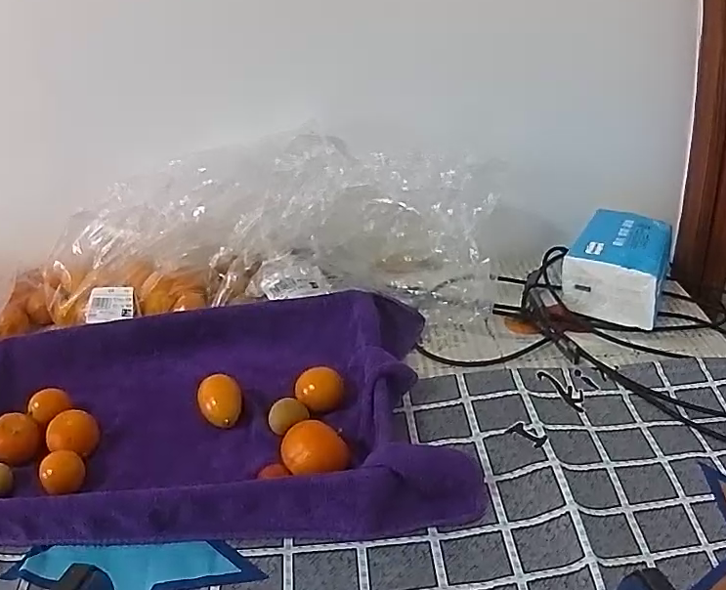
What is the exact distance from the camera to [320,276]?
20.85 inches

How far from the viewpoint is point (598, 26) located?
1.803 feet

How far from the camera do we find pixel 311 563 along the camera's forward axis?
0.314 meters

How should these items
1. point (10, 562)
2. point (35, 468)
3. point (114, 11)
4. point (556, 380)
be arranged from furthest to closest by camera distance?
point (114, 11) → point (556, 380) → point (35, 468) → point (10, 562)

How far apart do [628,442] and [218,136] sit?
468 mm

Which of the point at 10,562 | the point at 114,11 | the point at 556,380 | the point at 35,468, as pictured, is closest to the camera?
the point at 10,562

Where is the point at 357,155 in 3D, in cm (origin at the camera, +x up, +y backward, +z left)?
(14.1, -59.9, 0.6)

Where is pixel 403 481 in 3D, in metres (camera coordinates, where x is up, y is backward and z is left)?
(-0.105, -0.329, -0.023)

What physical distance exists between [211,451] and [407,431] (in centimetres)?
13.6

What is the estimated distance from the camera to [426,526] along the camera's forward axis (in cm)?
33.1

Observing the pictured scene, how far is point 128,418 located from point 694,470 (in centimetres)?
41.0

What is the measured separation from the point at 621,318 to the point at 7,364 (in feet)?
1.787

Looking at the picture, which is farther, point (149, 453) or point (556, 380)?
point (556, 380)

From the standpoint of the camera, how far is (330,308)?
1.623ft

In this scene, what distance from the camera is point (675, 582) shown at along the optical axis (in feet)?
0.903

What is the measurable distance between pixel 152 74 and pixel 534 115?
0.387 m

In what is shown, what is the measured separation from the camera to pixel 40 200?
0.600 meters

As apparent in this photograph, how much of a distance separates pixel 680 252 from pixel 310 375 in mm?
481

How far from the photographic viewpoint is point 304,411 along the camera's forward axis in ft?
1.301

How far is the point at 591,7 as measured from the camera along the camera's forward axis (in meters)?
0.540

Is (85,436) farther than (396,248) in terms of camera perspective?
No

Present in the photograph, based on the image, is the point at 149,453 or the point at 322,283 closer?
the point at 149,453

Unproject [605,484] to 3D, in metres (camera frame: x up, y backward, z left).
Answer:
(-0.116, -0.346, -0.155)
